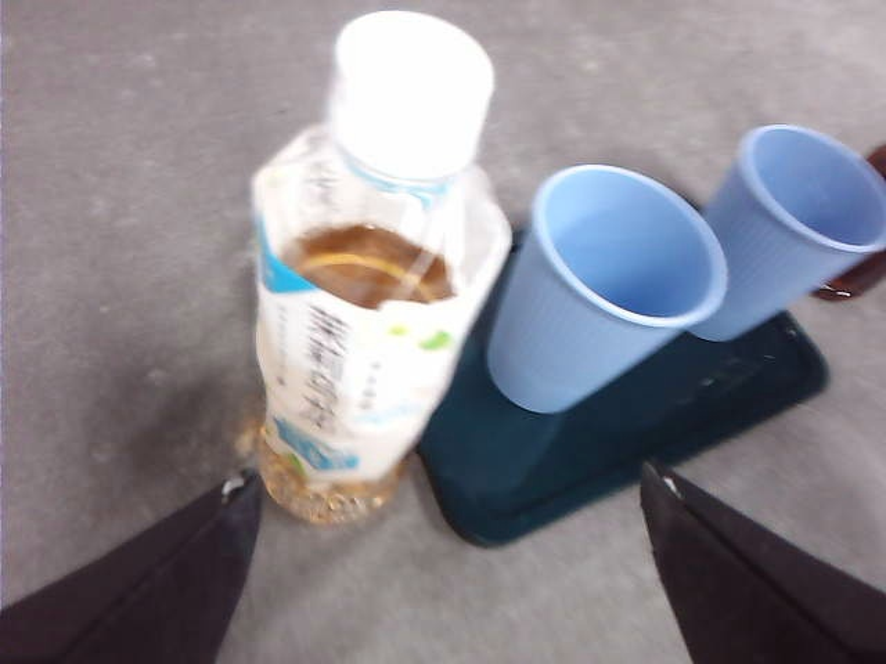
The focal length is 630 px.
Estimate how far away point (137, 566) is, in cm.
8.5
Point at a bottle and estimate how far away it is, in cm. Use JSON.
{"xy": [382, 228], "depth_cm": 14.1}
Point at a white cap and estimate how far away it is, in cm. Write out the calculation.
Position in the image: (413, 83)
Opposite edges: (334, 88), (487, 102)
Apparent size = sqrt((487 - 334)^2 + (102 - 88)^2) = 154 px
True size ≈ 3.0 cm
Depth = focal length * true size / apparent size = 630 * 3.0 / 154 = 12.3 cm
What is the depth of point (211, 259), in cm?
33.3
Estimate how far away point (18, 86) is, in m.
0.361
